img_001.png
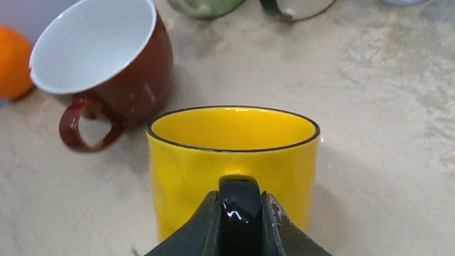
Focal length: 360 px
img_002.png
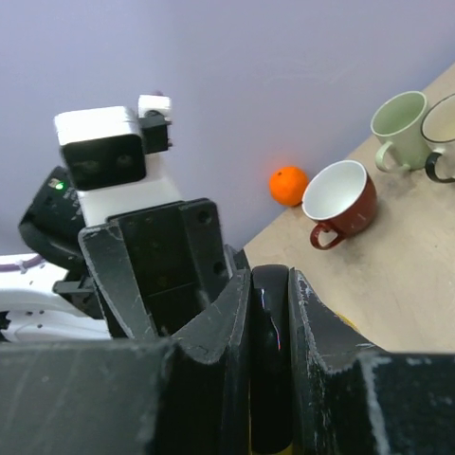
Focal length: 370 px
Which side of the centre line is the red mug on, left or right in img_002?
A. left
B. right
B. right
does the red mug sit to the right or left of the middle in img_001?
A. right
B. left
B. left
